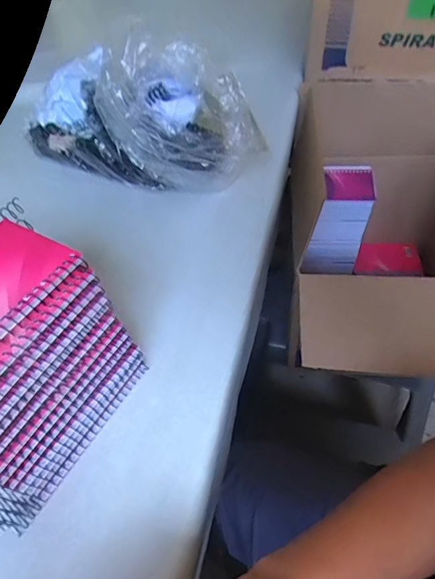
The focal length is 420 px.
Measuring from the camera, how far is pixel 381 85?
619 millimetres

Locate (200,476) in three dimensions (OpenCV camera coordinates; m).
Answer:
(-0.013, 0.141, 0.315)

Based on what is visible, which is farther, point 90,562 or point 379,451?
point 379,451

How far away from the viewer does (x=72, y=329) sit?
272 millimetres

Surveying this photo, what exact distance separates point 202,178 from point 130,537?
0.369 meters

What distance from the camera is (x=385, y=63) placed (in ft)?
2.271

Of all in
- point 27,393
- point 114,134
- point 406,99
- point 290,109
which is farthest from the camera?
point 290,109

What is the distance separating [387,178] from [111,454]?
0.773 m

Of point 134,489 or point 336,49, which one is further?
point 336,49

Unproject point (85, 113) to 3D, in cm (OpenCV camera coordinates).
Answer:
(-16.1, -21.4, 51.1)

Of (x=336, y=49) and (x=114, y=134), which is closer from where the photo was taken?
(x=114, y=134)

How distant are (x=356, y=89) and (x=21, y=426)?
658 millimetres

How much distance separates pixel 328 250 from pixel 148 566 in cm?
63.9

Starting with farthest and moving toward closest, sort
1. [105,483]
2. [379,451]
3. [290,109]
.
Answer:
[379,451]
[290,109]
[105,483]

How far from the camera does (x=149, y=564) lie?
0.919 ft

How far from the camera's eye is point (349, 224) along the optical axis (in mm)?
739

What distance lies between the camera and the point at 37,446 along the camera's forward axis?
280mm

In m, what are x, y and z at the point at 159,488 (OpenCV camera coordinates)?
(-0.043, 0.148, 0.311)

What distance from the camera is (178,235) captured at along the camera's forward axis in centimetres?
50.3

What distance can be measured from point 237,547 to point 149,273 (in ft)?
1.079

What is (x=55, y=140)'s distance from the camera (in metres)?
0.540

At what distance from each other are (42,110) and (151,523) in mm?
495

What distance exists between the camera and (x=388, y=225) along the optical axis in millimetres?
1040
